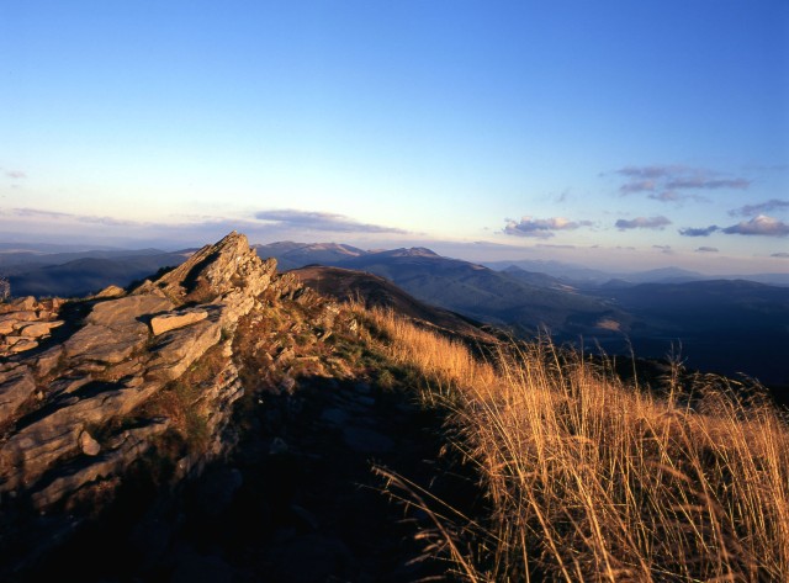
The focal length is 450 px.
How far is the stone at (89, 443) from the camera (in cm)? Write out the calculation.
Opposite edges: (79, 435), (98, 454)
Real span ≈ 31.1 cm
Span in the image = √((98 - 79)² + (454 - 435)²) = 27 px
Depth = focal length × real span / span in the image = 450 × 31.1 / 27 = 518.3 cm
